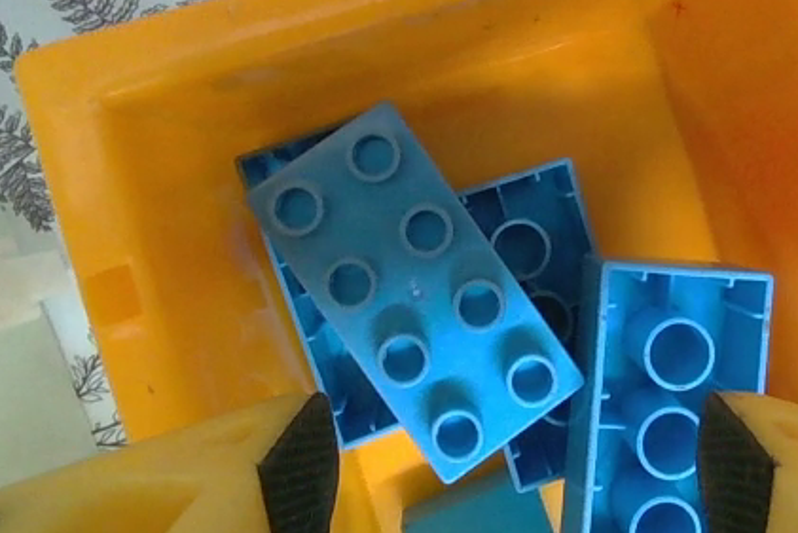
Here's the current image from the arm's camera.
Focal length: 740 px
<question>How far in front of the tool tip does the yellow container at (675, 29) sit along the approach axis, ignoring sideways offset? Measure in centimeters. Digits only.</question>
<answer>9.0</answer>
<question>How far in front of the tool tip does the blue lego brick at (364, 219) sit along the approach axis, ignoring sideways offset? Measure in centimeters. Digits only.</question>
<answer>4.5</answer>
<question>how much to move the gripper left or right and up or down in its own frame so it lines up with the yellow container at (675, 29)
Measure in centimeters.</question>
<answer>3.6 right; 2.6 up</answer>
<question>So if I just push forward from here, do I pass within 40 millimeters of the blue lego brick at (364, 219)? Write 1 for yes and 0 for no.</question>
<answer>1</answer>
